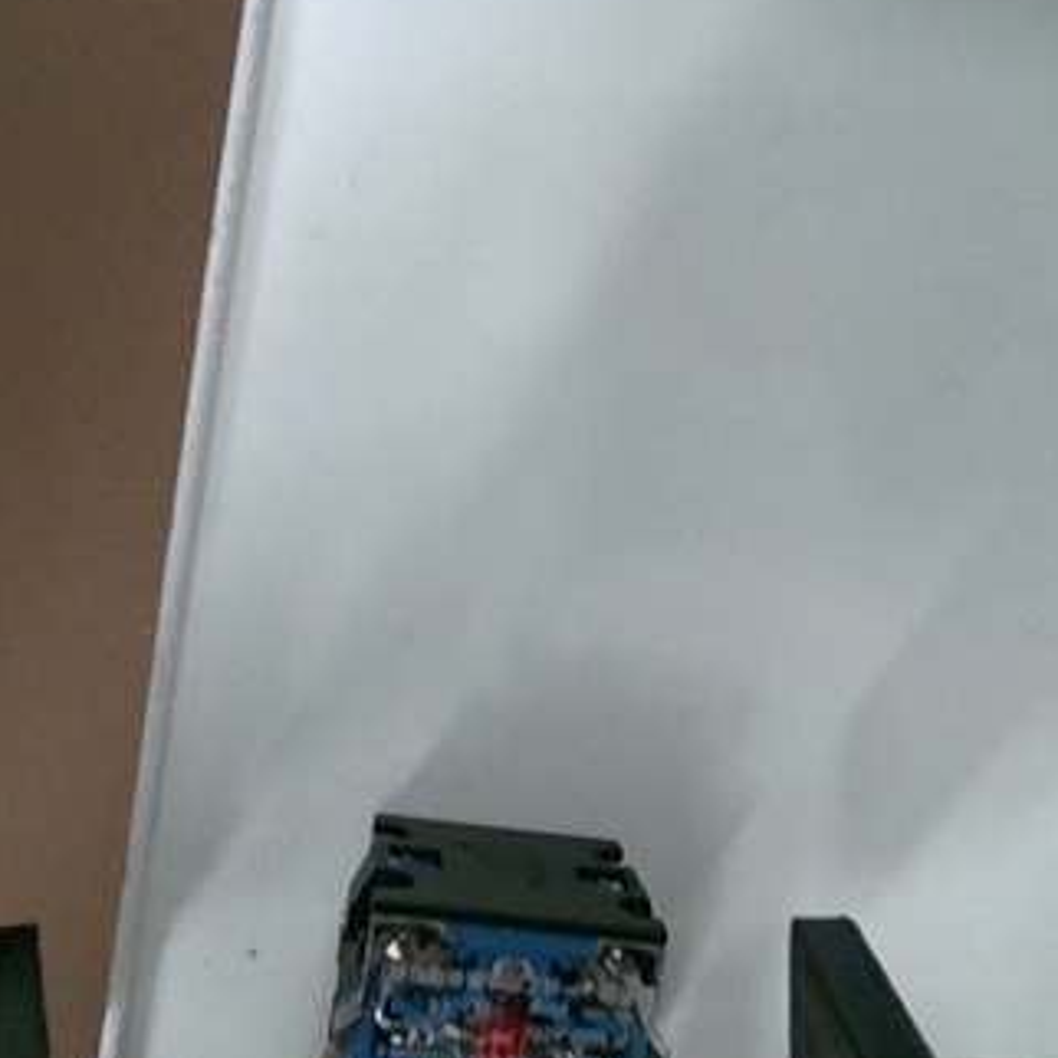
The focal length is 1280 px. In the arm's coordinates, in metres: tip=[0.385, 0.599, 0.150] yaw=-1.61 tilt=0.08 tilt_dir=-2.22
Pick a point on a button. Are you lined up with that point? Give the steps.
Button: pixel (494, 1056)
Going straight down, the gripper lands at: (417, 944)
Gap right in the picture: about 0.008 m
Gap up in the picture: about 0.001 m
Picture right, in the arm's axes = (cos(yaw), sin(yaw)) = (cos(-1.61), sin(-1.61)) = (-0.039, -0.999)
Picture up, in the arm's axes = (-sin(yaw), cos(yaw)) = (0.999, -0.039)
Move = gap right * picture right + gap up * picture up = 0.008 * (-0.039, -0.999) + 0.001 * (0.999, -0.039) = (0.001, -0.008) m
Target = tip + move = (0.385, 0.599) + (0.001, -0.008) = (0.386, 0.591) m
Length of the move = sqrt(0.001^2 + (-0.008)^2) = 0.008 m
Lined up (within 0.02 m)? 0.008 < 0.02, so yes
